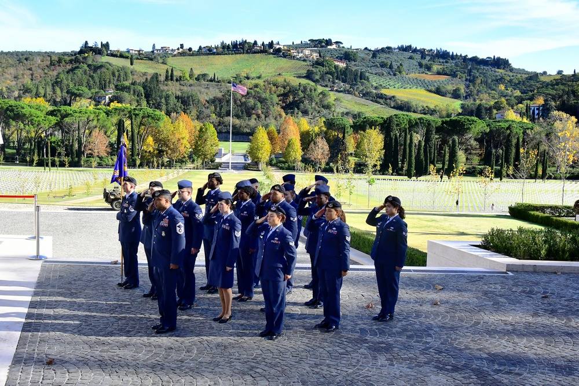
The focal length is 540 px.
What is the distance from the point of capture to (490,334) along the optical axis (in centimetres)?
704

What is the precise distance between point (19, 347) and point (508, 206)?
3188 centimetres

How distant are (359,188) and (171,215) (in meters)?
40.0

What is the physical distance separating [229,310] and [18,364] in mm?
2614

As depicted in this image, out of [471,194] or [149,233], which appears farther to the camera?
[471,194]

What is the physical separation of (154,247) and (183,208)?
1304 mm

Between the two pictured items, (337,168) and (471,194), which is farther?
(337,168)

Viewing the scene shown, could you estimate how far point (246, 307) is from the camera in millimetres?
8117

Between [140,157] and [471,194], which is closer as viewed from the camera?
[471,194]

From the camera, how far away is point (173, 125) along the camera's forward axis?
76.6 meters

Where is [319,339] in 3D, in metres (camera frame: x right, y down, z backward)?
(0.37, 1.83, -6.71)

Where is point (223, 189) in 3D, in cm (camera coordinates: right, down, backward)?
(-493, -28, -4028)

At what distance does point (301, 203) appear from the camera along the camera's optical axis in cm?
934

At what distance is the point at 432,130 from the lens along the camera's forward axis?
70.2 m

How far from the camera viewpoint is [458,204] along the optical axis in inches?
1270

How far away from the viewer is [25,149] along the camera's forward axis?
3098 inches

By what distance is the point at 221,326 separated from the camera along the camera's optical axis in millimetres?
7129

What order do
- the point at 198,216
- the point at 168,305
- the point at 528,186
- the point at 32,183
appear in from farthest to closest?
1. the point at 528,186
2. the point at 32,183
3. the point at 198,216
4. the point at 168,305

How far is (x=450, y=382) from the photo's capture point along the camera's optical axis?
548 centimetres

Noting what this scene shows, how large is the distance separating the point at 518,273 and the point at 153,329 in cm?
764

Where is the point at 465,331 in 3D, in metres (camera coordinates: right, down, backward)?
(2.34, 1.84, -7.14)

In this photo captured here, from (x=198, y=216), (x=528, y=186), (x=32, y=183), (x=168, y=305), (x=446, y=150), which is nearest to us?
(x=168, y=305)

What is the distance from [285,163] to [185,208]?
69.2 meters
